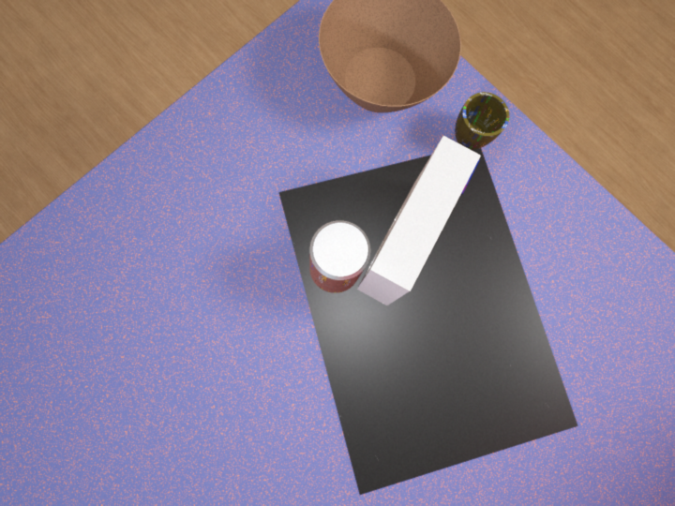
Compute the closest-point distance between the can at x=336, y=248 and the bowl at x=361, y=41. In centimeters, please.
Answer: ~15.7 centimetres
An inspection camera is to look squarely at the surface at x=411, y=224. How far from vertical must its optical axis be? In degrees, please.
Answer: ~0 degrees
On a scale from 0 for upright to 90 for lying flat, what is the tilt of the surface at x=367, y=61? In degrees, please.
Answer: ~90 degrees
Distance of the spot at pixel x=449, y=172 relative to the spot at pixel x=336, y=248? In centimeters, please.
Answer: ~14.4 centimetres
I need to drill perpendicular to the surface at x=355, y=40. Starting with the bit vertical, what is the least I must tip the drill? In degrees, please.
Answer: ~64 degrees
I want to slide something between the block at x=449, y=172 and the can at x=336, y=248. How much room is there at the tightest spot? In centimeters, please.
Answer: ~0.5 centimetres
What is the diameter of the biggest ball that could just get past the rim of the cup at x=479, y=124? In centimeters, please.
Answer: ~5.2 centimetres
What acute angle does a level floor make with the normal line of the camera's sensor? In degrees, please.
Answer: ~78 degrees
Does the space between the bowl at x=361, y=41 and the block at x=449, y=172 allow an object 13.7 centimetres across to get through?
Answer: no
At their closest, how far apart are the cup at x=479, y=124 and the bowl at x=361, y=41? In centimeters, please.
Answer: ~3.6 centimetres
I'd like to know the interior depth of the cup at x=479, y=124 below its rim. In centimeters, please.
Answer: ~6.5 centimetres
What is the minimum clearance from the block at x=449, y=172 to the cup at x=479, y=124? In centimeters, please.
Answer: ~6.9 centimetres
